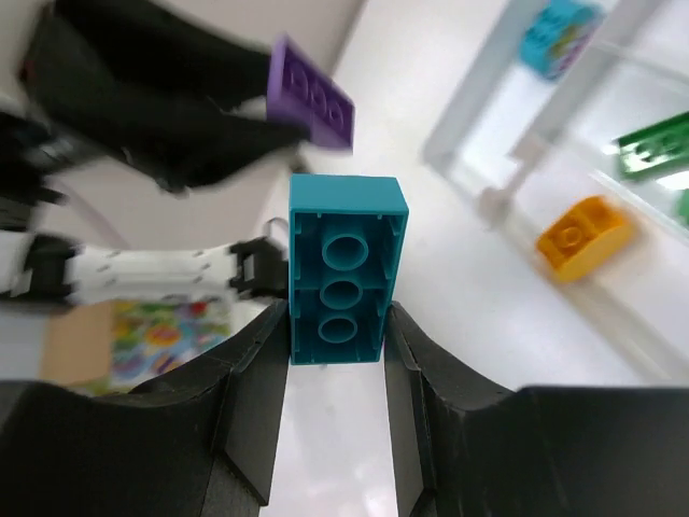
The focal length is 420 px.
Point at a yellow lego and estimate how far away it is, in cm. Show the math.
Position in the image: (594, 228)
Endpoints: (565, 213), (603, 262)
Span in the image = √((603 - 565)² + (262 - 213)²) = 62 px
Real span ≈ 4.8 cm
Depth = focal length × real span / span in the image = 420 × 4.8 / 62 = 32.5 cm
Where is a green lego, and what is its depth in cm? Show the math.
Position in the image: (654, 151)
Endpoints: (648, 127), (666, 175)
Span in the image = √((666 - 648)² + (175 - 127)²) = 51 px
Real span ≈ 3.6 cm
Depth = focal length × real span / span in the image = 420 × 3.6 / 51 = 29.6 cm
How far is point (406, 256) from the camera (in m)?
0.50
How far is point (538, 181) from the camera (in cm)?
36.9
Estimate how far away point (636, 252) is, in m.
0.30
